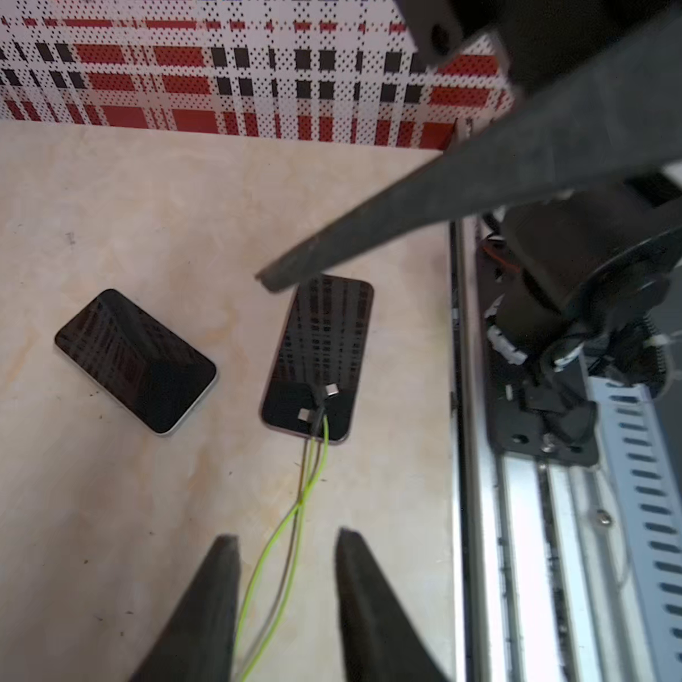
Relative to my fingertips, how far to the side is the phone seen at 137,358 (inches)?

5 to the left

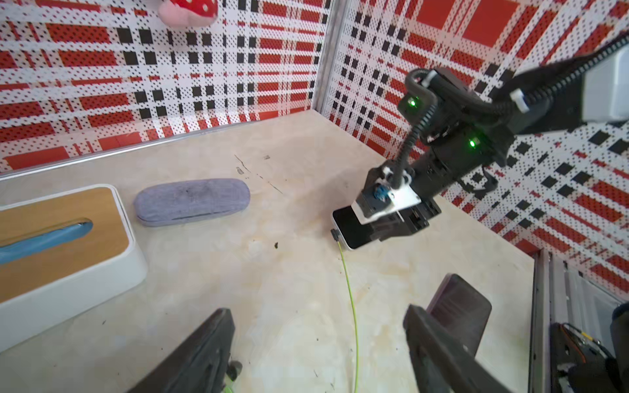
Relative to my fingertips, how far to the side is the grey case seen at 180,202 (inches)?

8 to the left

